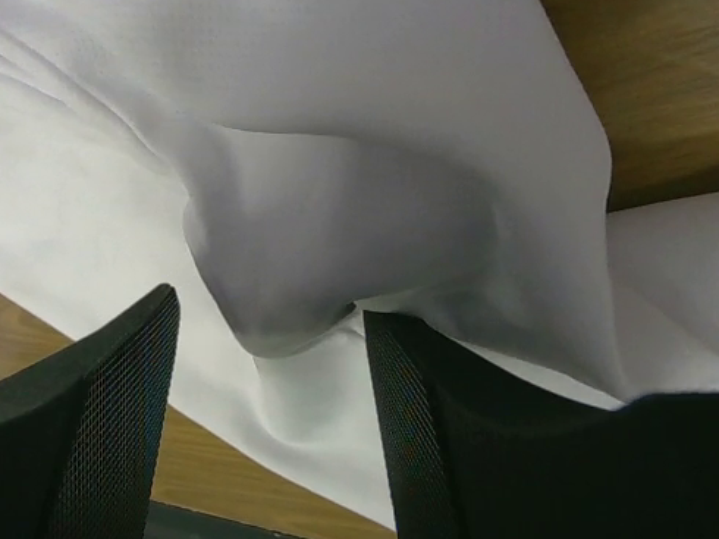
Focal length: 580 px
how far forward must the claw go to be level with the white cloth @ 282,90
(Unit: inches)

Estimated 0.4 in.

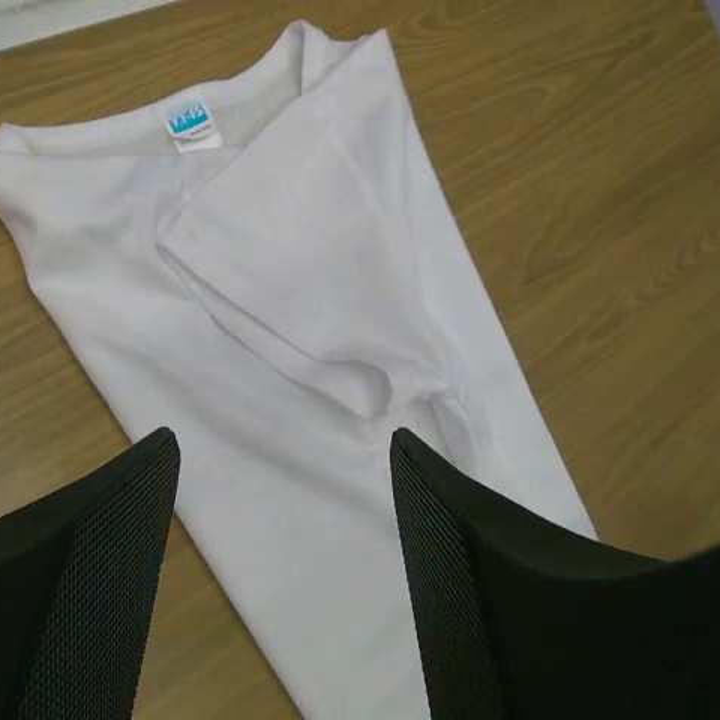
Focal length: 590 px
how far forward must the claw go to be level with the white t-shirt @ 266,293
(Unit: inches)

Estimated 6.2 in.

